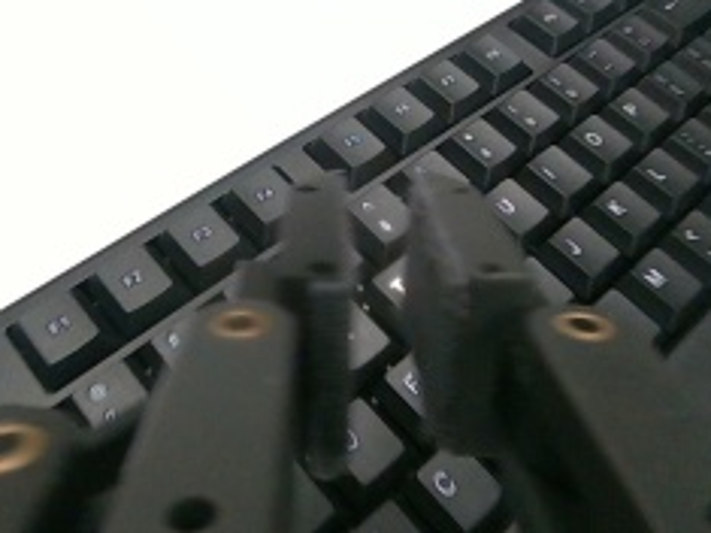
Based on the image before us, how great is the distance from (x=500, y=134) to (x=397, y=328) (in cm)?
6.7

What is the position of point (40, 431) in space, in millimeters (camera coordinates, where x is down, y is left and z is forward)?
(16, 30, 60)

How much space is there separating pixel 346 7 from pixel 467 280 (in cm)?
18.6

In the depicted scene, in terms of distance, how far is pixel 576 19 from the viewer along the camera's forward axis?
8.42 inches

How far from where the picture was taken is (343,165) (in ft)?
0.559

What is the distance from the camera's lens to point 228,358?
0.070 m

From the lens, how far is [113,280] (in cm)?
14.3

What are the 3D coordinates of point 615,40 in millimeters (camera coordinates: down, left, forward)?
(-70, -81, 210)

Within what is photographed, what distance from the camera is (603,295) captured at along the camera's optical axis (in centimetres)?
16.5

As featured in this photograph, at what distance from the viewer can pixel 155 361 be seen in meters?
0.136

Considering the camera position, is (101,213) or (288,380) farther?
(101,213)

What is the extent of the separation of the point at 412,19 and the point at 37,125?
0.133m

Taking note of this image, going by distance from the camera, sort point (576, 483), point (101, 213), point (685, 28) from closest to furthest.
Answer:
point (576, 483) → point (101, 213) → point (685, 28)

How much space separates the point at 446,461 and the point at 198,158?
114mm

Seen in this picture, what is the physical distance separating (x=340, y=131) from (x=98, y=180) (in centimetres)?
7.0

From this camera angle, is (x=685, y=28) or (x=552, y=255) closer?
(x=552, y=255)

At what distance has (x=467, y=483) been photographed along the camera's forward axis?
130 mm

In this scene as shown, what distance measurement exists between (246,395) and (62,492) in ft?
0.062

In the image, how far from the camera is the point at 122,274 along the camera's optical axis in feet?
0.474

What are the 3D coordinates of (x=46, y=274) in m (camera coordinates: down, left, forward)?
(0.002, 0.079, 0.166)

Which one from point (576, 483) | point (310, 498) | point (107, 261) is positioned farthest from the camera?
point (107, 261)

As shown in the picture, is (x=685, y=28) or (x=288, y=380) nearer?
(x=288, y=380)

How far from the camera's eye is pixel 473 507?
0.417ft
